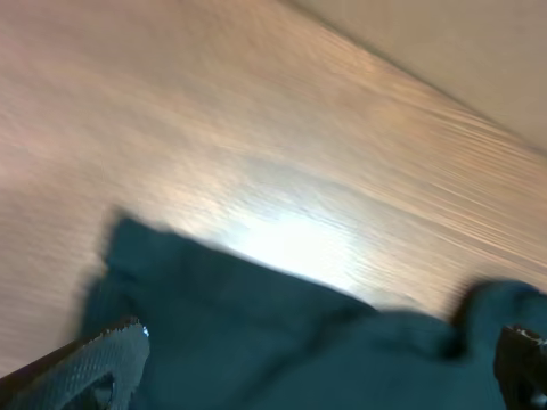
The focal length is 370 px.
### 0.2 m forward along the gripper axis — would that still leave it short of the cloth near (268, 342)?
No.

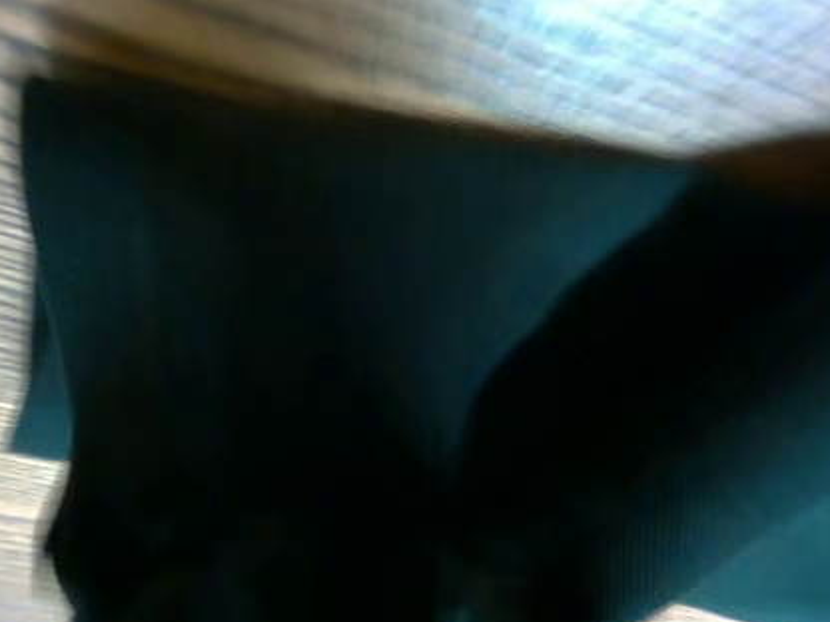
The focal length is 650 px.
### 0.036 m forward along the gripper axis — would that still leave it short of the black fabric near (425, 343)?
Yes.

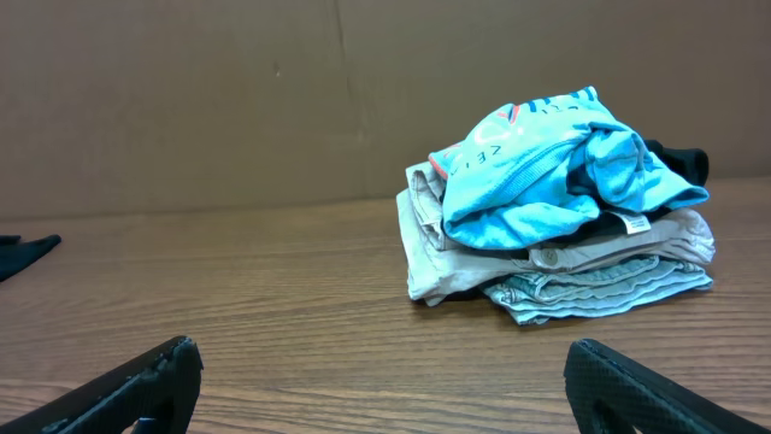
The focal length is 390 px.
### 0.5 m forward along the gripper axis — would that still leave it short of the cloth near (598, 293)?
No.

